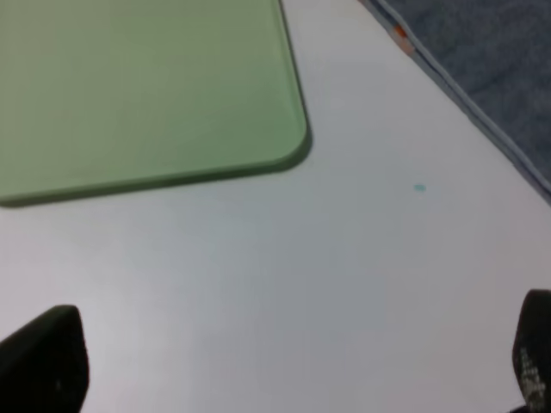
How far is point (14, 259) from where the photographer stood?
0.381 meters

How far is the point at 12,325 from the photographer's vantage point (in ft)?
1.183

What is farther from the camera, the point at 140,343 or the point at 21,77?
the point at 21,77

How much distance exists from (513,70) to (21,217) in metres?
0.408

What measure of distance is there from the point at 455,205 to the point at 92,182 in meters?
0.279

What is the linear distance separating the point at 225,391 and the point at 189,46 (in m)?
0.294

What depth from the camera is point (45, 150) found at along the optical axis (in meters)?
0.420

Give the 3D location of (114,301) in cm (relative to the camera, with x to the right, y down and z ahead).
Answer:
(-11.2, 6.8, 36.8)

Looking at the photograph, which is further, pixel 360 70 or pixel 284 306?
pixel 360 70

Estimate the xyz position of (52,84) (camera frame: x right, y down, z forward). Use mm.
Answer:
(-189, -101, 449)

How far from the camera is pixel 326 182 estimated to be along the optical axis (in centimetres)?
40.9

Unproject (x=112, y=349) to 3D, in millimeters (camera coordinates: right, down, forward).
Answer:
(-109, 98, 353)

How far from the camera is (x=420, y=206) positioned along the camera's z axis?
40.0cm

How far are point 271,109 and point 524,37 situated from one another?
22.5 centimetres

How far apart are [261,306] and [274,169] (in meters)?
0.111

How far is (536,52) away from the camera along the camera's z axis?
445 millimetres

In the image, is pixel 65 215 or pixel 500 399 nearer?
pixel 500 399

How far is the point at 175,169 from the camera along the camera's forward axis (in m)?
0.411

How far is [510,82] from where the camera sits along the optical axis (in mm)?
434

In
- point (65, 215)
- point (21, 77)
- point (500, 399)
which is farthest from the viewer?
point (21, 77)

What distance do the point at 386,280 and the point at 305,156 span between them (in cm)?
11.7

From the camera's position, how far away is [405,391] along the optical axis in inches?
13.46

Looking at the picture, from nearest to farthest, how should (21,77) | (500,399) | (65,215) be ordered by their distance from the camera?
(500,399) < (65,215) < (21,77)
